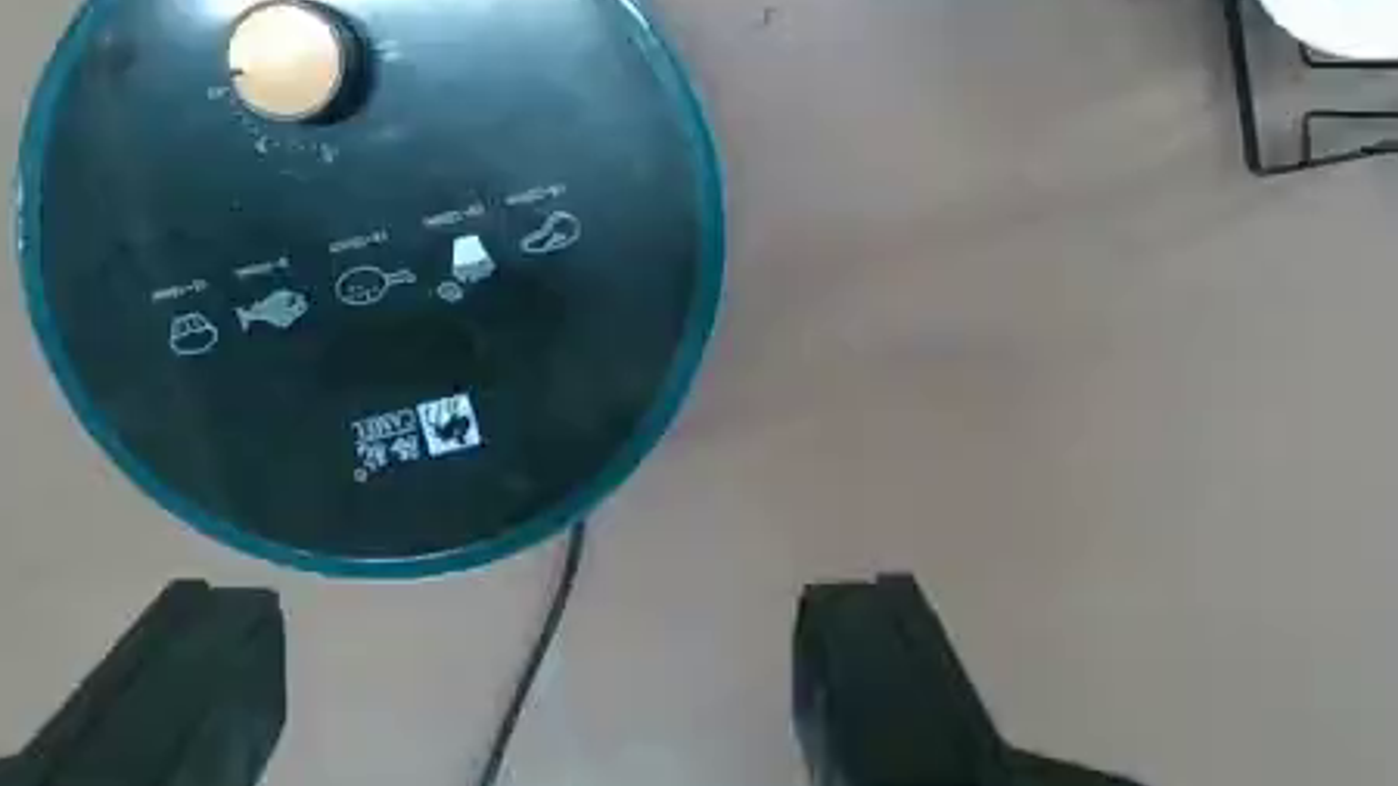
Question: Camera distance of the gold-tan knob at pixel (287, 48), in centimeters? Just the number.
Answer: 32.5

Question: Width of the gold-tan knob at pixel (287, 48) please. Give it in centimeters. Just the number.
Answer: 3.3

